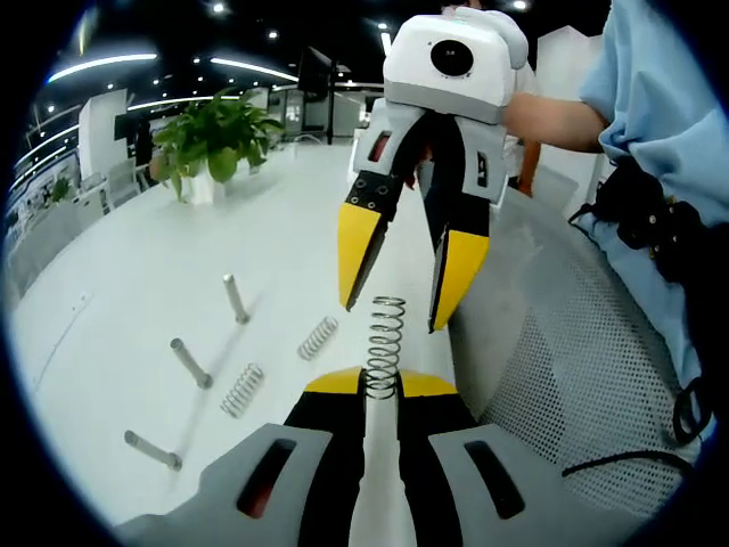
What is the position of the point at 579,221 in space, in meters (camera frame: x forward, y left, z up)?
(0.173, -0.205, 0.045)

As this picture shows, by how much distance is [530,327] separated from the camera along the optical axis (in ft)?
0.632

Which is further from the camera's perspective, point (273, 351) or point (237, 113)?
point (237, 113)

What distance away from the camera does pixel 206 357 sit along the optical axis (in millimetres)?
188

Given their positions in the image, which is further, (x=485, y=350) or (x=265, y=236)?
(x=265, y=236)

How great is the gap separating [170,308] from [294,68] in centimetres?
632.0

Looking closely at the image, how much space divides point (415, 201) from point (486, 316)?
0.436 metres

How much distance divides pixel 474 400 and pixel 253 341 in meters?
0.227

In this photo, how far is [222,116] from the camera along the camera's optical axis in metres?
0.394

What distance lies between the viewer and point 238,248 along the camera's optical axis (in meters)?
0.356

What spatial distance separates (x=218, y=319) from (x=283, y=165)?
2.814ft

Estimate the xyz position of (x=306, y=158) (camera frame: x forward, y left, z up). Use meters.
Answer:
(1.060, 0.323, 0.521)

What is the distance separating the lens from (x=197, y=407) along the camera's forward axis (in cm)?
14.2

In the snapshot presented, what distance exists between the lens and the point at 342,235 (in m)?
0.117

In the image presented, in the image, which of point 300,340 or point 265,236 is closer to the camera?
point 300,340

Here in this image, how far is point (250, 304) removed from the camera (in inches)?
10.15

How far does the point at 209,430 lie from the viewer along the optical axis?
0.422ft

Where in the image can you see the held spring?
[386, 343]
